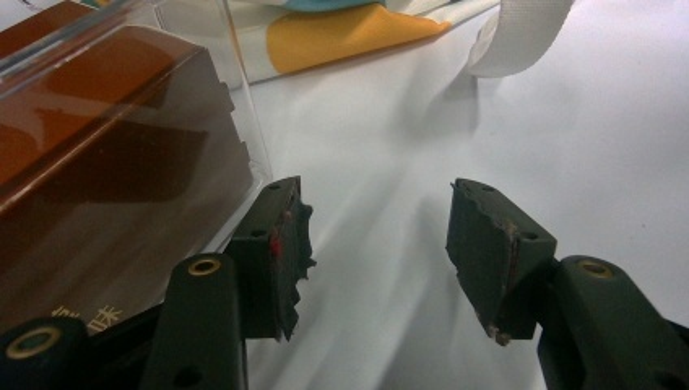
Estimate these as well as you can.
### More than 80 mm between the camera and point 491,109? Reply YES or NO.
YES

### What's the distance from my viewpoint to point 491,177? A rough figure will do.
138 mm

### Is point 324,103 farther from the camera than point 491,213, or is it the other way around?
point 324,103

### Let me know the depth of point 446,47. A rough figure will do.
184 mm

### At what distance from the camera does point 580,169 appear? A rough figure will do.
141 mm

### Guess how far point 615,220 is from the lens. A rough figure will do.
128 mm

